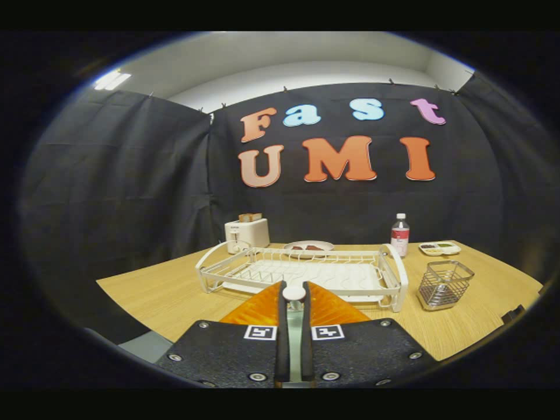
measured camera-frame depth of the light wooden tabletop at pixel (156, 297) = 33.0 cm
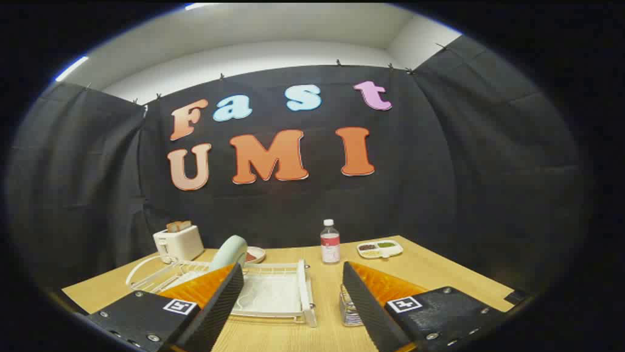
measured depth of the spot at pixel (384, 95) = 93.6 cm
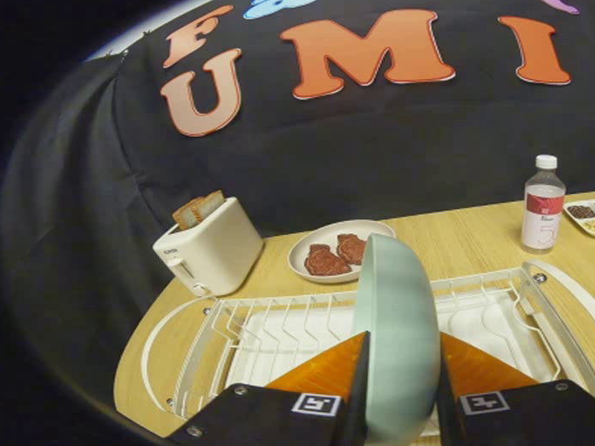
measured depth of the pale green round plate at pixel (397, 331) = 9.5 cm
